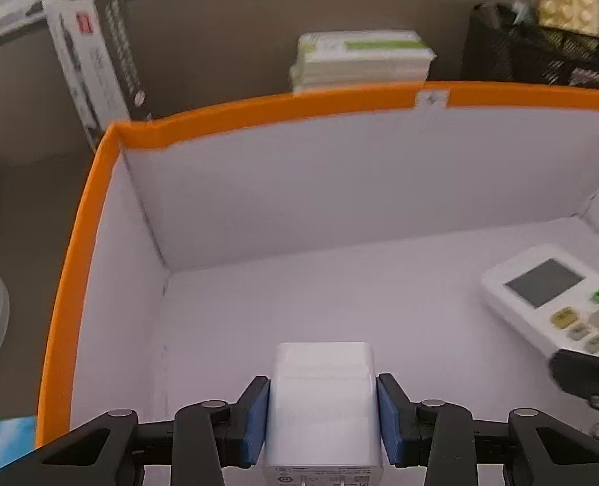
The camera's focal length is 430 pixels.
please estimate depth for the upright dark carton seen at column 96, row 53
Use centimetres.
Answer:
23.9
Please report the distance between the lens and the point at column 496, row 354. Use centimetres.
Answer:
19.4
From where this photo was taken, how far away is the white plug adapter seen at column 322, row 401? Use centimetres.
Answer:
12.6
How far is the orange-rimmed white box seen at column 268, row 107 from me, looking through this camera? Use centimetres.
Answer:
17.4
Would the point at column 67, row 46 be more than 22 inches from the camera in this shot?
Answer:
no
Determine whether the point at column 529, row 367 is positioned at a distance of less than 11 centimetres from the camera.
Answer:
no
